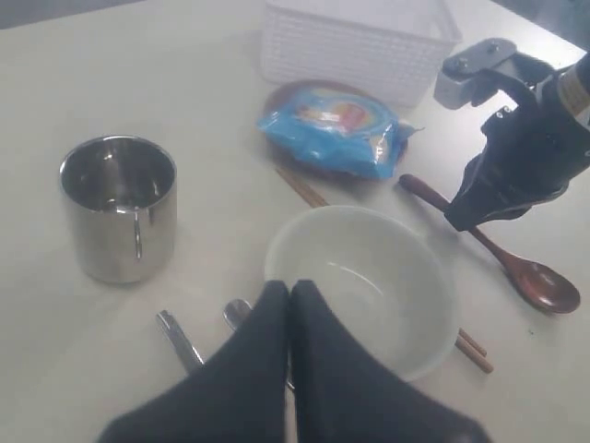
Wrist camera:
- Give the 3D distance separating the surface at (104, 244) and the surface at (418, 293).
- 22.4 cm
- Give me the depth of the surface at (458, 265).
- 41.6 cm
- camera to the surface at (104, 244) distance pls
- 29.8 cm
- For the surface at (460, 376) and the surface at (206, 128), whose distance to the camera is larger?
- the surface at (206, 128)
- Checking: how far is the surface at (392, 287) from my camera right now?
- 35.6 cm
